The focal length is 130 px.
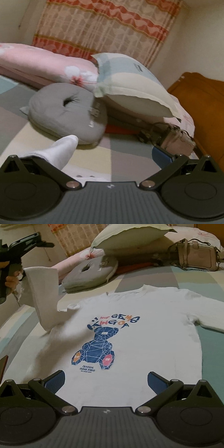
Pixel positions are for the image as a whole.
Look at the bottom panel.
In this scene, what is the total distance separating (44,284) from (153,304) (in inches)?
12.71

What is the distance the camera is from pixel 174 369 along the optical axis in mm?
185

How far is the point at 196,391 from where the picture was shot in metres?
0.063

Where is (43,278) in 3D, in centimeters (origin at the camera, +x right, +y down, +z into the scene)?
(-20.3, -17.6, 31.8)

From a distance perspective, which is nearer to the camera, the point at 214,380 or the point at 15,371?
the point at 214,380

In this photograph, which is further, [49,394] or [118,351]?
[118,351]

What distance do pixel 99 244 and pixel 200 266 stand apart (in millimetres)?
495

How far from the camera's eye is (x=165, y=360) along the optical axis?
20.4 cm

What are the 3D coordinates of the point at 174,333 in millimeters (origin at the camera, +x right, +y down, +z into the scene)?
(123, -6, 235)

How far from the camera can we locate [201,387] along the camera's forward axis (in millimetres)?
71

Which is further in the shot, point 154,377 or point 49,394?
point 154,377

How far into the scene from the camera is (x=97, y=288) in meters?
0.575

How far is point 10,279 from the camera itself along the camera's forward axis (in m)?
0.190

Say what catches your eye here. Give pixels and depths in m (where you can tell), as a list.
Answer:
- patchwork bedspread (223,361)
- pink handbag (197,255): 0.416 m
- white long-sleeved shirt (145,344): 0.243 m
- blue faceted bear (96,348): 0.281 m

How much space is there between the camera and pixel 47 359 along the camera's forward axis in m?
0.310

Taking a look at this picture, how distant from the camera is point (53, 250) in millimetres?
2150

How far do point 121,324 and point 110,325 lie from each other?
1.20 inches

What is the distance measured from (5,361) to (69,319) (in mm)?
341
